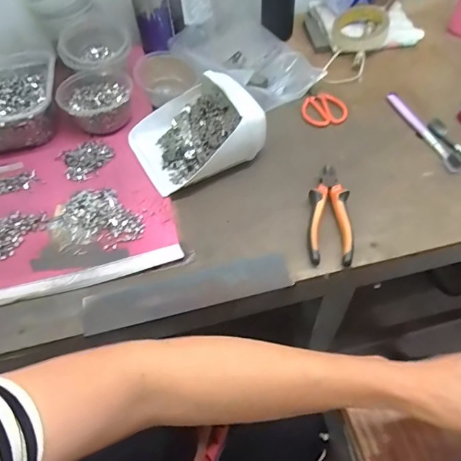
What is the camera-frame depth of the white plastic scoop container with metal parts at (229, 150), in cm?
56.6
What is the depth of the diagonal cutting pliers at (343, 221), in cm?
50.9
